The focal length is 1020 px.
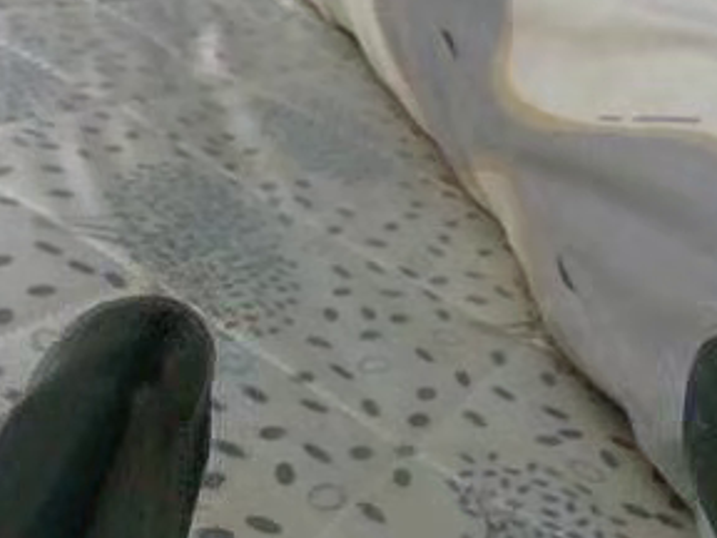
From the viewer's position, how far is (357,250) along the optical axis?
398mm

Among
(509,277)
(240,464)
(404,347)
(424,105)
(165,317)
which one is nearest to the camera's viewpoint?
(165,317)

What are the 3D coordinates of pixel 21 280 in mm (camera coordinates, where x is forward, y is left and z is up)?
(307, 100, -3)

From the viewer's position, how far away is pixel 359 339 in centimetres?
34.0

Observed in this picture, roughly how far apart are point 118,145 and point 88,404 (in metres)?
0.34

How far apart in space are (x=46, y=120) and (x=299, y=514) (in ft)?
0.73

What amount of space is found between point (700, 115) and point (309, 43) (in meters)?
0.34

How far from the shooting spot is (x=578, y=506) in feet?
0.97

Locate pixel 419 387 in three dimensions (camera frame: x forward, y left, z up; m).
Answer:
(0.327, -0.020, -0.038)

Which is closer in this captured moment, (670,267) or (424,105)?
(670,267)

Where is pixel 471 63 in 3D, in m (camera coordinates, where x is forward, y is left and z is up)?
(0.443, -0.050, 0.089)

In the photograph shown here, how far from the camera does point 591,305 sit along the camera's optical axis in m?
0.35

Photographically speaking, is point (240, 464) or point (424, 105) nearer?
point (240, 464)

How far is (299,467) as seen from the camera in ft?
0.89

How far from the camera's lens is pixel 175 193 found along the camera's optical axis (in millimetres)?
389

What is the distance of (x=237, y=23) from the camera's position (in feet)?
1.98

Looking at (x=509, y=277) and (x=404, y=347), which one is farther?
(x=509, y=277)

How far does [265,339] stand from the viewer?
320 millimetres

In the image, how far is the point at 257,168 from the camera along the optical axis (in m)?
0.44

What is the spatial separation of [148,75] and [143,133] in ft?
0.22

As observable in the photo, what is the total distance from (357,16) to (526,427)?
12.87 inches

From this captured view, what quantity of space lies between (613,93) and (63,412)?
30.3cm

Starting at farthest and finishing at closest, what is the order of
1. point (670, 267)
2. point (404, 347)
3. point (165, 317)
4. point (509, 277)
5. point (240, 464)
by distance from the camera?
point (509, 277) > point (404, 347) > point (670, 267) > point (240, 464) > point (165, 317)
